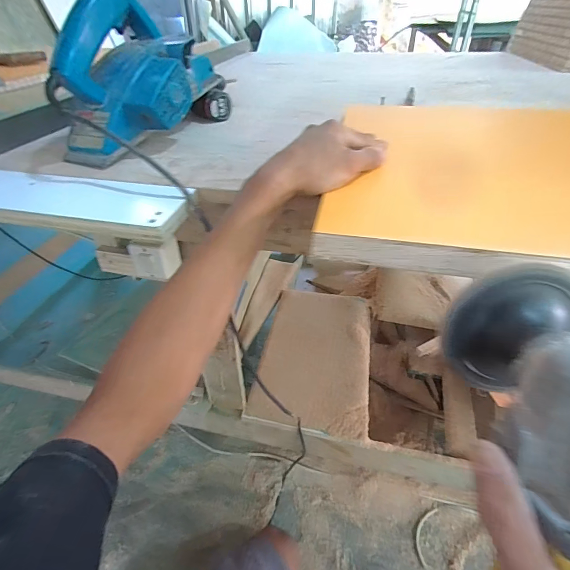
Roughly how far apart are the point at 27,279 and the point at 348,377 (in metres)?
1.232

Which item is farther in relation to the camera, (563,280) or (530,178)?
(530,178)

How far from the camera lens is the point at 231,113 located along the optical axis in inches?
22.72

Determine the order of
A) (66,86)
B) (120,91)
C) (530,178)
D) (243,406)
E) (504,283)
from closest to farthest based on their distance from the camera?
(504,283) < (66,86) < (120,91) < (530,178) < (243,406)

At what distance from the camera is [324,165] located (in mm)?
307

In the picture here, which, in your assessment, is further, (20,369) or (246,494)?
(20,369)

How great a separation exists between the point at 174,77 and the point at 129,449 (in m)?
0.416

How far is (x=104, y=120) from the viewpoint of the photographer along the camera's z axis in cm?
40.5

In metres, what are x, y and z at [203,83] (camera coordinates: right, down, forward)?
(-0.128, -0.315, 0.517)

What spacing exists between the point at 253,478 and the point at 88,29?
3.134ft

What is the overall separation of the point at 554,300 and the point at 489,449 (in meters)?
0.103

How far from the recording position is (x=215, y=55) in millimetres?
1131

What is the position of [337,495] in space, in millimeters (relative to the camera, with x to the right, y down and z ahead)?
(129, 518, 861)

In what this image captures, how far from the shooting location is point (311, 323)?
1011 millimetres

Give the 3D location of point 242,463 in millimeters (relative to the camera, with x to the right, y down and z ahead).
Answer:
(-116, 476, 919)

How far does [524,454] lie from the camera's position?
163 mm

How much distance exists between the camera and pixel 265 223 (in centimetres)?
31.1

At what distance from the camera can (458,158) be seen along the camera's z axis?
0.561 meters

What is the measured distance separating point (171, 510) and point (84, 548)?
731 millimetres

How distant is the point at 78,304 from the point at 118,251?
1.025 meters

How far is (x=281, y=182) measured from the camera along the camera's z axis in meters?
0.301

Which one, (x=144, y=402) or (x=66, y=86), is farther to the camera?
(x=66, y=86)

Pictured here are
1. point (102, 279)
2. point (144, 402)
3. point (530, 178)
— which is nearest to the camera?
point (144, 402)
